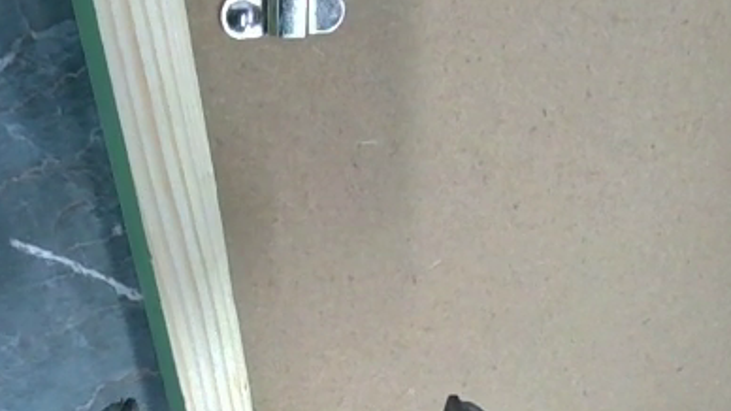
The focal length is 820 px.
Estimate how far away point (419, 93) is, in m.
0.175
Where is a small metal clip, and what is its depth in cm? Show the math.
Position in the image: (304, 14)
Edge pixels: (221, 14), (343, 14)
Span in the image = 343 − 221 = 122 px
Real span ≈ 2.4 cm
Depth = focal length × real span / span in the image = 820 × 2.4 / 122 = 16.1 cm
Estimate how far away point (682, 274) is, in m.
0.243
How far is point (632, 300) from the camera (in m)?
0.238
